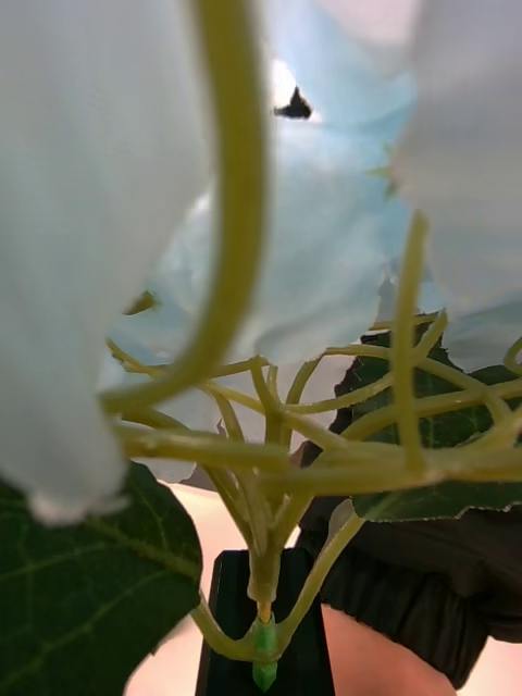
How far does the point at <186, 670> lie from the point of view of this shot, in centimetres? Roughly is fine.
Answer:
37 centimetres
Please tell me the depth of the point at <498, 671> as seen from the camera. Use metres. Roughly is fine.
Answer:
0.34 metres
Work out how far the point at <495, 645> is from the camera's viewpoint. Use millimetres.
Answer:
352 millimetres
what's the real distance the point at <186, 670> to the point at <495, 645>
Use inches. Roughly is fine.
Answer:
10 inches
